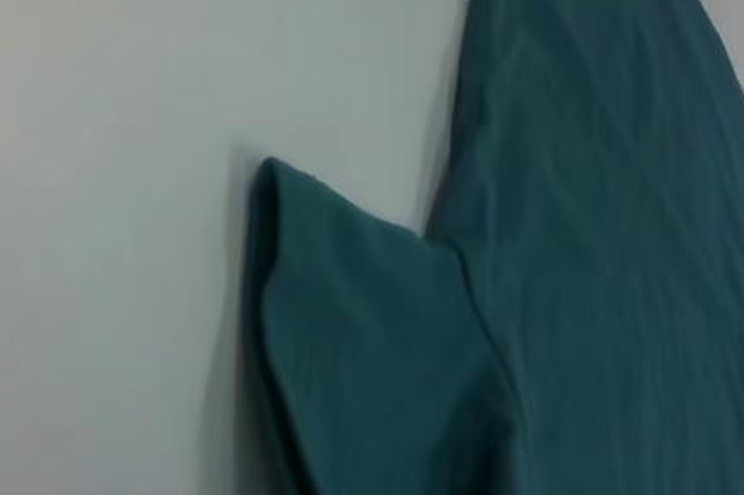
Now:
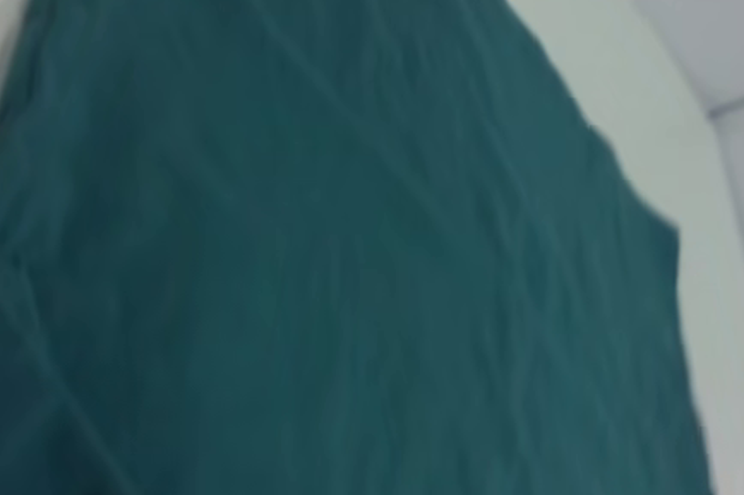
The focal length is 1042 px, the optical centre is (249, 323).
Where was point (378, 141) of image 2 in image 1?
[660, 194]
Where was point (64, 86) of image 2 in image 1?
[488, 118]
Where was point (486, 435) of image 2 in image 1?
[737, 459]
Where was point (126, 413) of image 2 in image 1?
[529, 372]
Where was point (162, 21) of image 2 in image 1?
[534, 76]
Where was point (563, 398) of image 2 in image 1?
out of view
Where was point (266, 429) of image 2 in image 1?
[604, 409]
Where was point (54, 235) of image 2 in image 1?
[491, 228]
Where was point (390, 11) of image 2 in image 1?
[665, 86]
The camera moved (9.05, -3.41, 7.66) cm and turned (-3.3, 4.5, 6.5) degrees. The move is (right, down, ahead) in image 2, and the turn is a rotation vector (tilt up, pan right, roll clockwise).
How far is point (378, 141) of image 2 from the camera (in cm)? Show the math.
In image 1: (660, 194)
Lens distortion: small
Corrected for the turn = (660, 194) rotated by (3.3, -4.5, -6.5) degrees = (552, 96)
Disparity in x = 552 − 378 = 174 px
Pixels from centre = 552 − 249 = 303 px
Depth = (focal length × move right − pixels from centre × move ahead) / disparity = (1042 × 9.05 − 303 × 7.66) / 174 = (9430.1 − 2320.98) / 174 = 7109.12 / 174 = 40.9 cm
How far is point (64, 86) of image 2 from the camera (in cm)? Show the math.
In image 1: (488, 118)
Lens distortion: small
Corrected for the turn = (488, 118) rotated by (3.3, -4.5, -6.5) degrees = (378, 37)
Disparity in x = 378 − 64 = 314 px
Pixels from centre = 378 − 249 = 129 px
Depth = (focal length × move right − pixels from centre × move ahead) / disparity = (1042 × 9.05 − 129 × 7.66) / 314 = (9430.1 − 988.14) / 314 = 8441.96 / 314 = 26.9 cm
